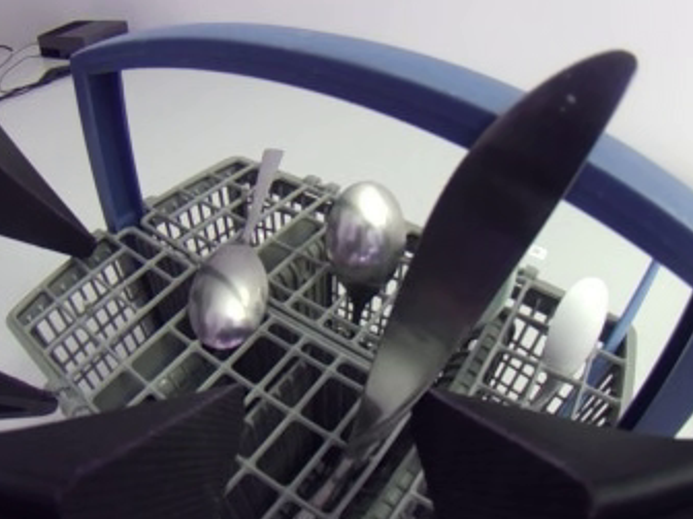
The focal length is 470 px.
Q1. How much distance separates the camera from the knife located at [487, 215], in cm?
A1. 6.9

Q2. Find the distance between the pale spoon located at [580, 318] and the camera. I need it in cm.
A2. 13.8

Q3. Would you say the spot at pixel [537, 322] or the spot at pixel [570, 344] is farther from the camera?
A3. spot at pixel [537, 322]

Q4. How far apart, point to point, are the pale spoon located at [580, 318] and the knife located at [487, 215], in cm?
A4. 9.1

